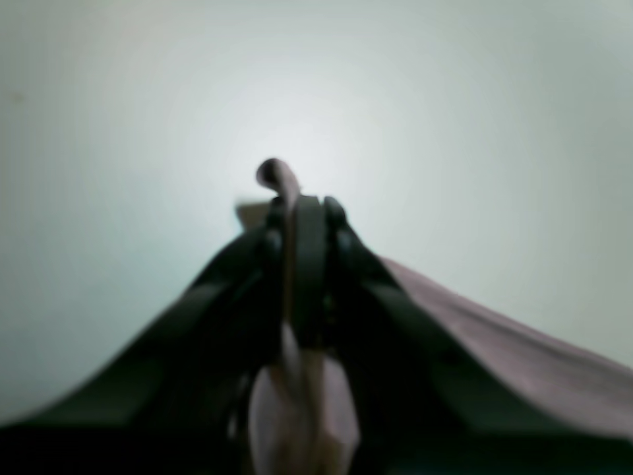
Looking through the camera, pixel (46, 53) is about 116 millimeters away.
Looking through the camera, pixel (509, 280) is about 149 millimeters away.
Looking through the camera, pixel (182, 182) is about 118 millimeters away.
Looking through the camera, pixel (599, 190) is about 175 millimeters away.
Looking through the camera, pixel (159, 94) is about 124 millimeters away.
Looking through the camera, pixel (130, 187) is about 112 millimeters away.
